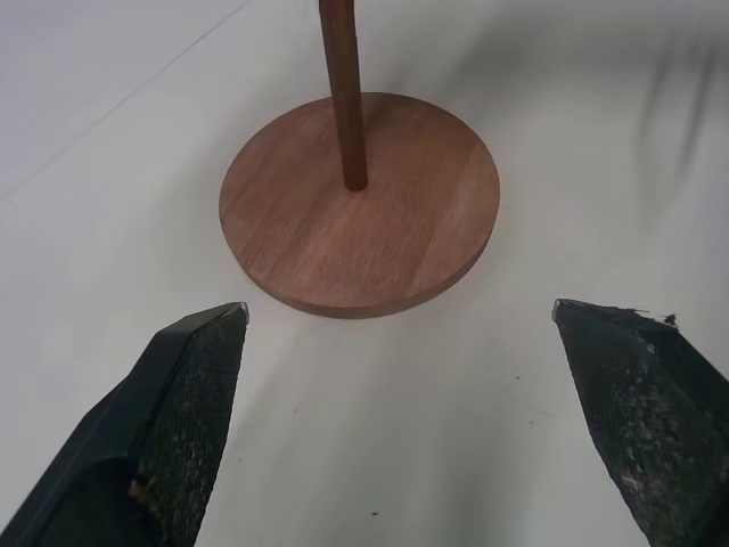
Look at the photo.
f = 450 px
camera to the spot at pixel (352, 268) distance pls
(Unit: centimeters) A rough figure will do. Number only.
19
In this picture, how far from the camera is the spot at pixel (652, 211)? (Unit: centimeters) A rough figure will do. Number only.
21
Which is closer to the camera if you compare the spot at pixel (267, 262) and the spot at pixel (203, 474)?
spot at pixel (203, 474)
In this picture, how far from the camera is the spot at pixel (523, 207)? (Unit: centimeters) A rough figure will do. Number only.
22
Depth reading at the spot at pixel (507, 451)? (Unit: centimeters) A rough figure will do. Number only.
16
the depth at the spot at pixel (68, 170)? (Unit: centimeters) A rough figure will do. Number only.
26
Estimate the true distance between the spot at pixel (652, 211) and the spot at pixel (352, 268). (Unit: centimeters) A rough figure will do. Number only.
15
